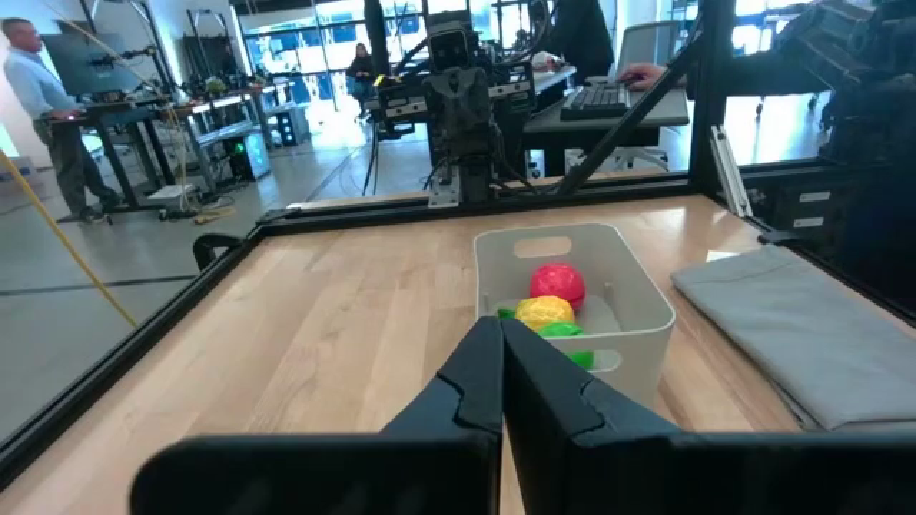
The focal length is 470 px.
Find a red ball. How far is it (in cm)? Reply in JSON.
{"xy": [558, 281], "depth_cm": 44.5}
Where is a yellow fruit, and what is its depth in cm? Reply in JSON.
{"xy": [546, 309], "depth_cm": 40.5}
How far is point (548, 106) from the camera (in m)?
1.21
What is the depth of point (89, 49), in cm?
340.8
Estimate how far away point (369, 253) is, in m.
0.66
